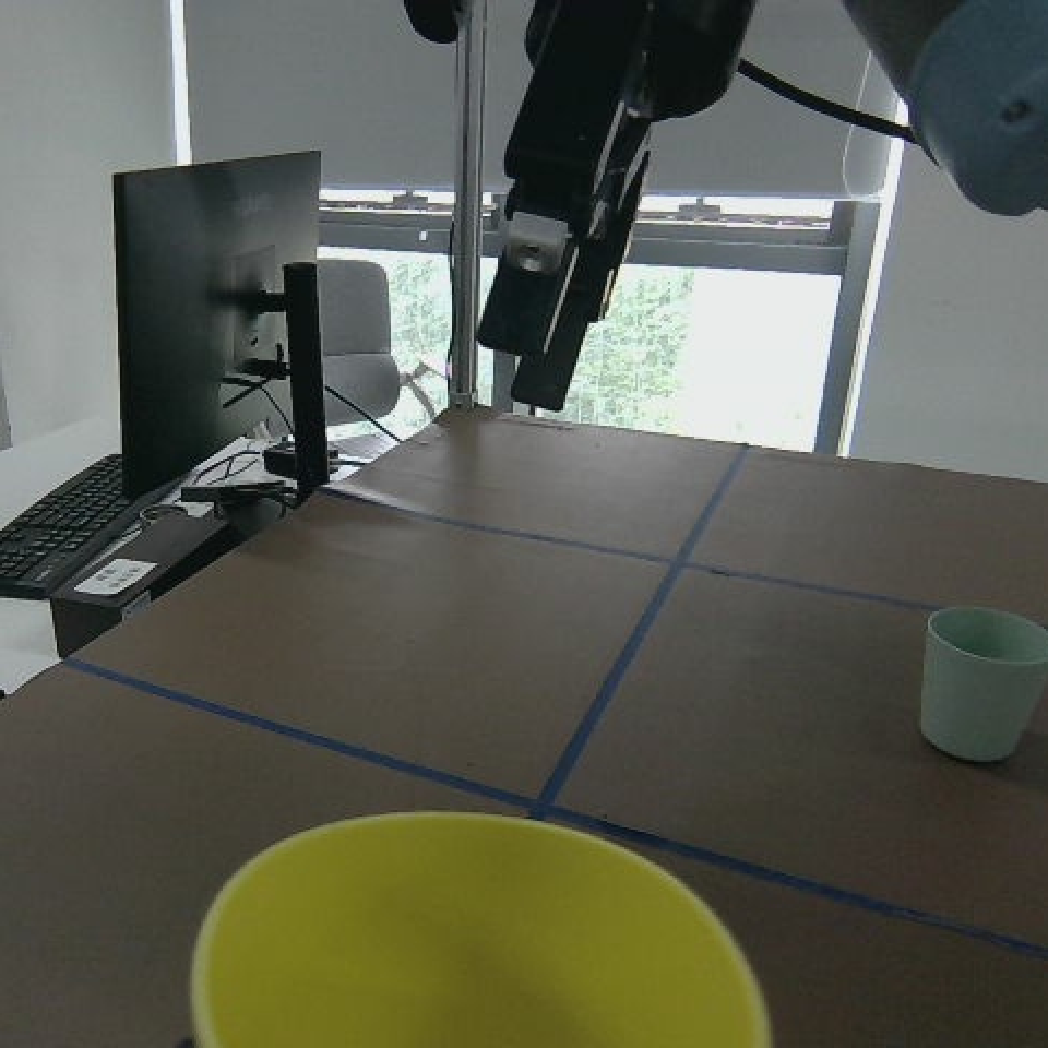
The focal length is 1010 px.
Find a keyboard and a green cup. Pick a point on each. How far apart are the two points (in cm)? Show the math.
Keyboard: pixel (70, 525), depth ~ 118.7 cm
Green cup: pixel (987, 660), depth ~ 64.5 cm
Gap in the image plane ~ 75.5 cm
Depth gap = 118.7 - 64.5 = 54.2 cm
Straight-line distance = sqrt(gap in the image plane**2 + depth gap**2) = sqrt(75.5**2 + 54.2**2) = 92.9 cm
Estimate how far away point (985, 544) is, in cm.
99.9
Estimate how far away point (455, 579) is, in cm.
93.8
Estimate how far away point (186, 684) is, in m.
0.77
